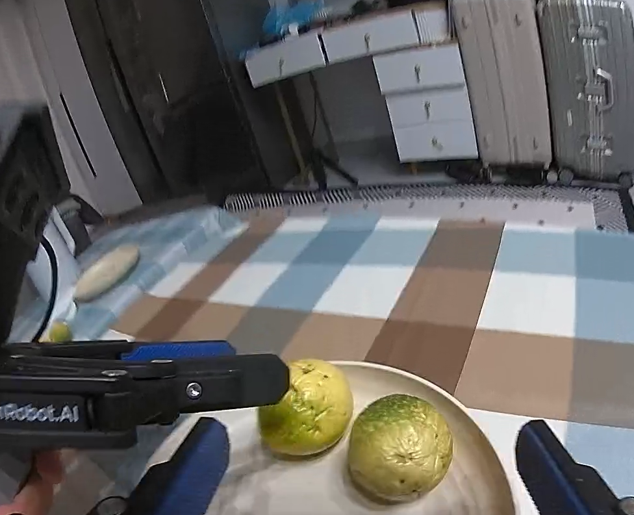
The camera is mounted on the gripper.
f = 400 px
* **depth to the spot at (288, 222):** 0.50 meters.
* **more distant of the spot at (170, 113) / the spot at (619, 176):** The spot at (170, 113).
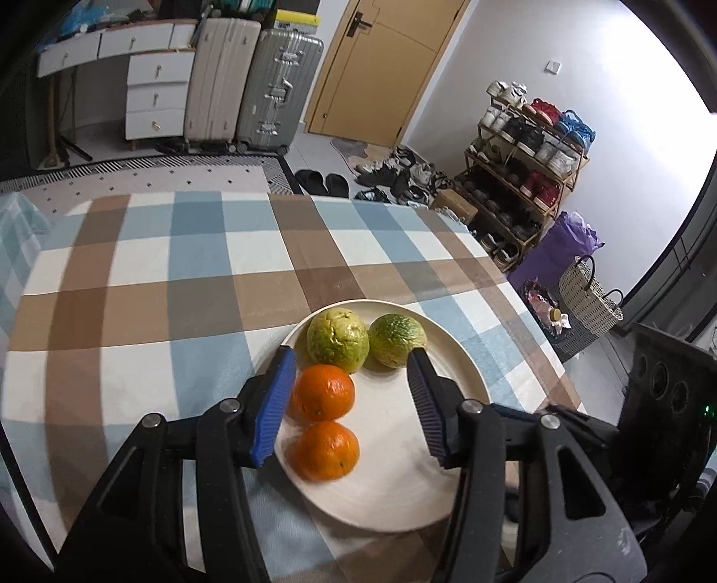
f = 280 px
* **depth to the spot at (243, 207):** 0.35 meters.
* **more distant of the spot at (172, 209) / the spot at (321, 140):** The spot at (321, 140).
